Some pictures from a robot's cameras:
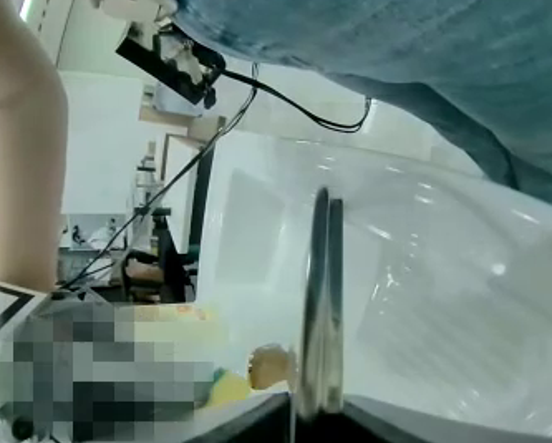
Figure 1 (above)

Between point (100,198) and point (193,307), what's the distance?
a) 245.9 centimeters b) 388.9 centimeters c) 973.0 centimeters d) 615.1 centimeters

b

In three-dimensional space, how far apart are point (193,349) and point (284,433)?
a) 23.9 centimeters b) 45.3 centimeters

b

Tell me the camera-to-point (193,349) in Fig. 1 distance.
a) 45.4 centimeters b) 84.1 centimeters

a

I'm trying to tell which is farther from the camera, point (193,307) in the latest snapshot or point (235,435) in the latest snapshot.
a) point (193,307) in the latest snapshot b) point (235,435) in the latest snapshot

a

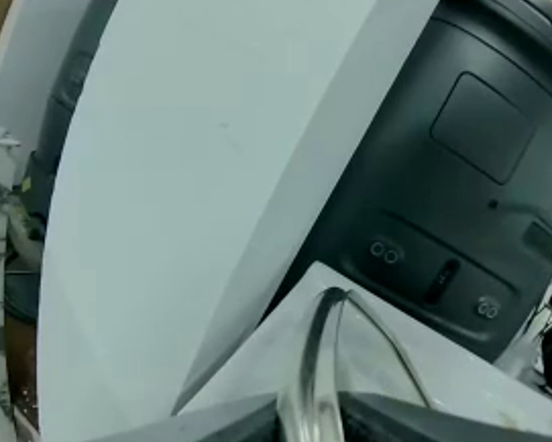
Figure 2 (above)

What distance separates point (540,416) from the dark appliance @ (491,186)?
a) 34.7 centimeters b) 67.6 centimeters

a

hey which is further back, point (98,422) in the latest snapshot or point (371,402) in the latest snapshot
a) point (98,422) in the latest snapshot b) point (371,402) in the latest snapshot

a

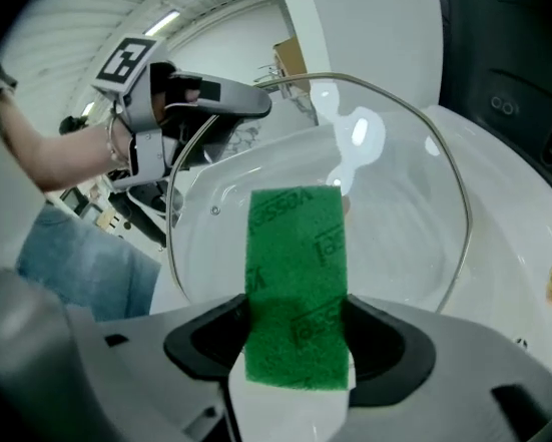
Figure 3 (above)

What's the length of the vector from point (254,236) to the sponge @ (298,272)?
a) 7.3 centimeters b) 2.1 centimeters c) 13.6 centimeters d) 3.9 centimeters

d

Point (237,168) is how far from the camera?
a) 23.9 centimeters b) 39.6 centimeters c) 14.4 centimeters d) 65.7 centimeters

a

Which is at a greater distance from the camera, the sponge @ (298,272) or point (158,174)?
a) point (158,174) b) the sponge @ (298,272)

a

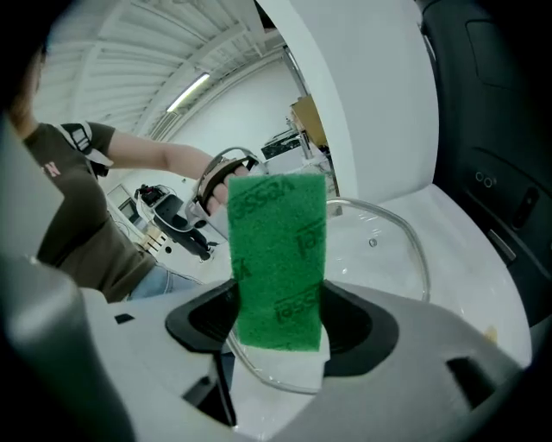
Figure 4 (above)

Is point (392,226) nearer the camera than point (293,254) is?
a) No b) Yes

a

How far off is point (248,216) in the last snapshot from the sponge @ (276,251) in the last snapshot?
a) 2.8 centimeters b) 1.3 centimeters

a

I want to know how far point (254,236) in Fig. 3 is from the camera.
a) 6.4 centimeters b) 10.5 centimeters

b

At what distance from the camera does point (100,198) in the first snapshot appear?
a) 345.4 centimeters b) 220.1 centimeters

a

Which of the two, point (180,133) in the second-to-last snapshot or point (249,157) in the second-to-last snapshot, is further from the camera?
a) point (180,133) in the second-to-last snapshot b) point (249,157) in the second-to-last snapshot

b

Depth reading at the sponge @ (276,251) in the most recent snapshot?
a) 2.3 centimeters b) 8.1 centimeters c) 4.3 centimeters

b

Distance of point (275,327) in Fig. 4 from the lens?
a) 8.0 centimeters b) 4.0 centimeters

a

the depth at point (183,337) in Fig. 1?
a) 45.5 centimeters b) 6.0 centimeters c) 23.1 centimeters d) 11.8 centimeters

a

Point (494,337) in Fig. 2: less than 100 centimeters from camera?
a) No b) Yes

b

